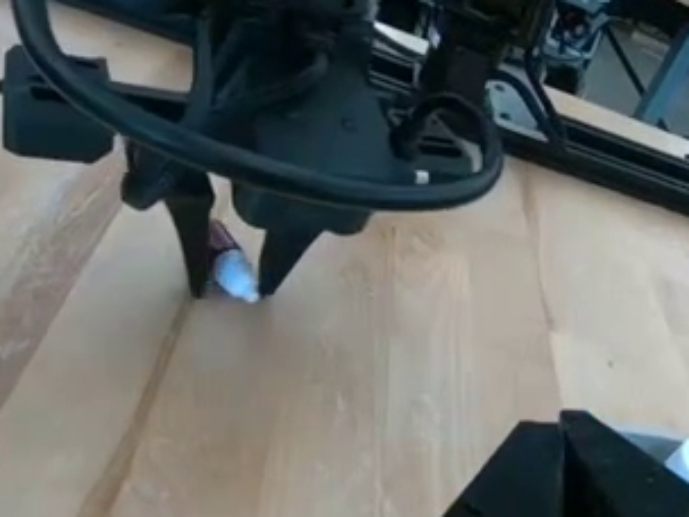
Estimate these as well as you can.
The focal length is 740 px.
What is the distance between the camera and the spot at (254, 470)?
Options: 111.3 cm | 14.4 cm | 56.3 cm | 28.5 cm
28.5 cm
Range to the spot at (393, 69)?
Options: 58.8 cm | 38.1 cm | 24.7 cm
58.8 cm
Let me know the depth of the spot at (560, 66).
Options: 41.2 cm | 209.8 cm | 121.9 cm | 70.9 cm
209.8 cm
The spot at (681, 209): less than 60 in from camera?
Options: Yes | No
Yes
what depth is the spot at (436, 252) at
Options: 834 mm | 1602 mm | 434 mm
434 mm
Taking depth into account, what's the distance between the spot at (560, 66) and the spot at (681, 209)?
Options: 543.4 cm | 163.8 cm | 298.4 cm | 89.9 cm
163.8 cm
